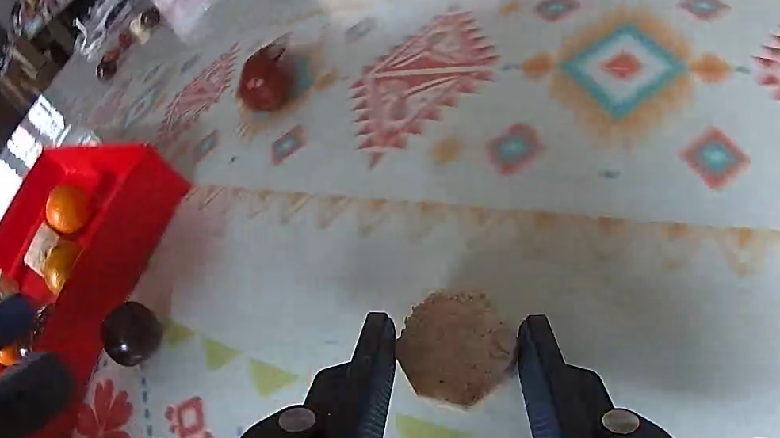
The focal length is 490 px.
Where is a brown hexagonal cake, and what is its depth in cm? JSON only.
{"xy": [456, 358], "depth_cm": 11.0}
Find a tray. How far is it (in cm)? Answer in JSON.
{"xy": [142, 177], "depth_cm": 21.0}
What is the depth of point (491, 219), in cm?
16.0
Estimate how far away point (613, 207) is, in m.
0.15
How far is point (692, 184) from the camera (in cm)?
14.1
